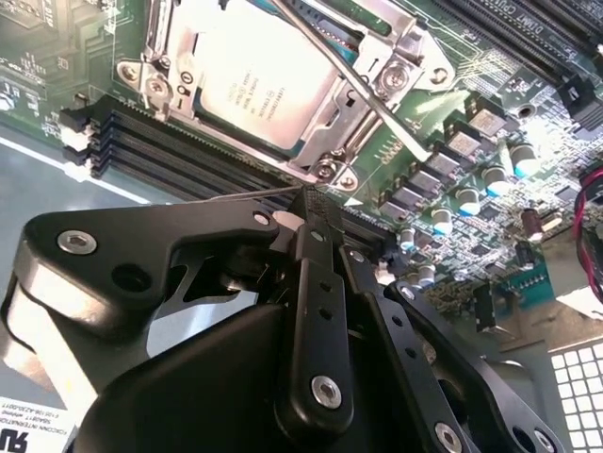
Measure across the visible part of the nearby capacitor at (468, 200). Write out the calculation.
True size ≈ 1.1 cm
Opposite edges: (468, 188), (468, 215)
Size in pixels = 215 − 188 = 27 px
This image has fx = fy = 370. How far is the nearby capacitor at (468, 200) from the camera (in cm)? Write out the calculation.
Depth = focal length × true size / size in pixels = 370 × 1.1 / 27 = 15.1 cm
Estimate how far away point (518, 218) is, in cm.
15.7
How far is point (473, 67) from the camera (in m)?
0.11
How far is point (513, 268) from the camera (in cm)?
18.3
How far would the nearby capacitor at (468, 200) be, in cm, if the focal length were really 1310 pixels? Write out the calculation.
Depth = focal length × true size / size in pixels = 1310 × 1.1 / 27 = 53.4 cm
